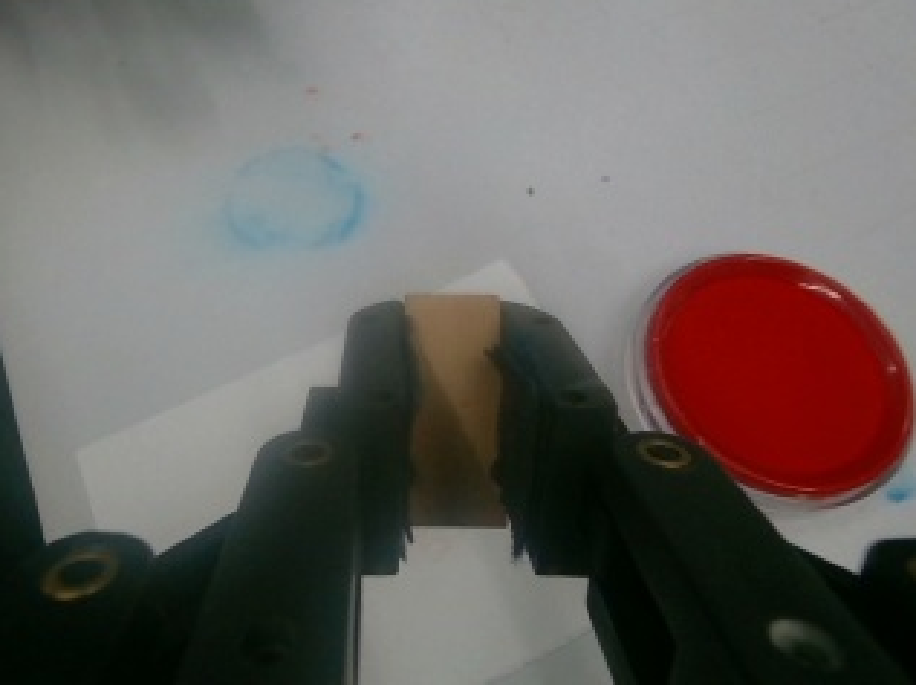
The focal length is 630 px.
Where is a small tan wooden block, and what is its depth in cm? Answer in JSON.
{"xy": [455, 319], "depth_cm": 9.7}
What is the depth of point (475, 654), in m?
0.16
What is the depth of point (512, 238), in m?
0.22
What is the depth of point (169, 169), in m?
0.23
